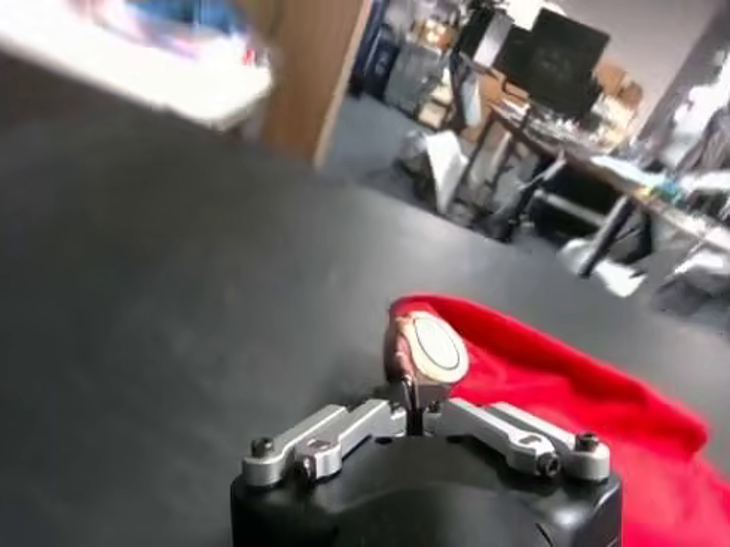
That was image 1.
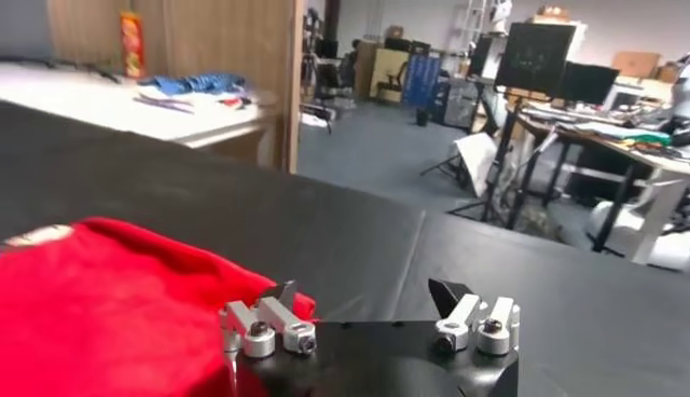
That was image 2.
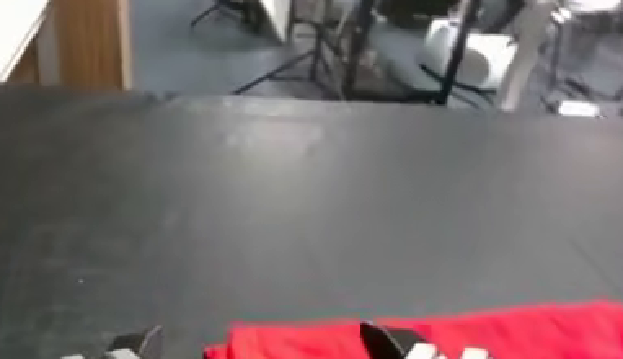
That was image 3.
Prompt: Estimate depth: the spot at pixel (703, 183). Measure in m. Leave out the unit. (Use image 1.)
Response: 2.34

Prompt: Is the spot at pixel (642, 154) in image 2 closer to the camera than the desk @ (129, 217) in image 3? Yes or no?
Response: no

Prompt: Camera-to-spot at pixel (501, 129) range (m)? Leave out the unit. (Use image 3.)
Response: 0.64

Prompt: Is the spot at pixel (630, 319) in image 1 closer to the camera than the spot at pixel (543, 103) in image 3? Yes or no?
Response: yes

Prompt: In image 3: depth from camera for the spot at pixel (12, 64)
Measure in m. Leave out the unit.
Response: 0.69

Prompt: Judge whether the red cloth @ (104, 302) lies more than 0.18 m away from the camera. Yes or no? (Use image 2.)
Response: yes

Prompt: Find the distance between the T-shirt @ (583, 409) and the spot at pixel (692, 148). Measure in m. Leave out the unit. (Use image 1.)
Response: 2.78

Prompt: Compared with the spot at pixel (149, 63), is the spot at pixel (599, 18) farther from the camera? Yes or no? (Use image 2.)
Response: yes

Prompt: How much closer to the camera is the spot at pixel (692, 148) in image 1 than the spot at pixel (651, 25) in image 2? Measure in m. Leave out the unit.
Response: 3.06

